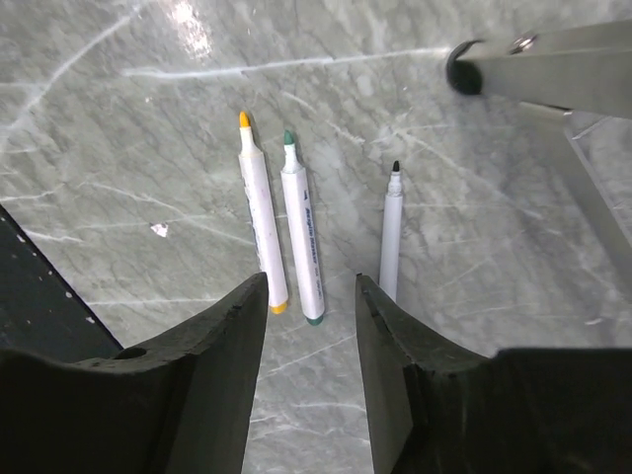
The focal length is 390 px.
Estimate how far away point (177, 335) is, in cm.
8.8
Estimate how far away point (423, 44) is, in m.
0.176
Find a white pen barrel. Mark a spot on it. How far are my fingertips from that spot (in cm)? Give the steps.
Where the fingertips would meet: pixel (309, 283), depth: about 14.9 cm
White pen barrel: pixel (294, 182), depth: about 19.9 cm
Forward = object depth - fingertip depth = 19.9 - 14.9 = 5.0 cm
Right of the fingertips: about -0.9 cm
Down from the fingertips: about -4.5 cm
Straight-line distance = sqrt(forward^2 + right^2 + down^2) = sqrt(5.0^2 + (-0.9)^2 + (-4.5)^2) = 6.8 cm
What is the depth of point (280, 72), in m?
0.182
